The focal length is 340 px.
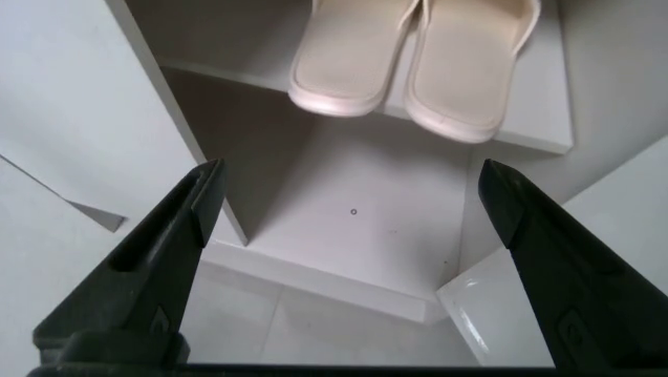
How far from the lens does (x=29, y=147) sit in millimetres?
334

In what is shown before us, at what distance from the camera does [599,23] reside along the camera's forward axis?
0.252 metres

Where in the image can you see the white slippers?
(459,72)

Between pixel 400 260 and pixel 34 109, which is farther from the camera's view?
pixel 400 260

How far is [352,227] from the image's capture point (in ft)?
1.539

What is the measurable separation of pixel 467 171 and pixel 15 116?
0.506 meters

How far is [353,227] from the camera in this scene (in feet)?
1.539

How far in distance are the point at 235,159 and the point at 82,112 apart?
0.924 ft

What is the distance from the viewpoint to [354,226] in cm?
47.0

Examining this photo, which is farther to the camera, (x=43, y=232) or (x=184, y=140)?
(x=43, y=232)

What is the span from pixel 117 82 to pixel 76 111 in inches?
3.04

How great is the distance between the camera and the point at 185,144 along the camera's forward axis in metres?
0.236

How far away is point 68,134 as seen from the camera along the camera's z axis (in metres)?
0.280

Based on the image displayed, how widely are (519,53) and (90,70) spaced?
0.309 m

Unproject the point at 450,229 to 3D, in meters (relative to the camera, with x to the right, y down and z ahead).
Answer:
(0.157, 0.055, 0.465)

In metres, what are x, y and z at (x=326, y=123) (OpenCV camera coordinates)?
(-0.012, -0.103, 0.543)

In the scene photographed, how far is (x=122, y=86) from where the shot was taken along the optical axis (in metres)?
0.196
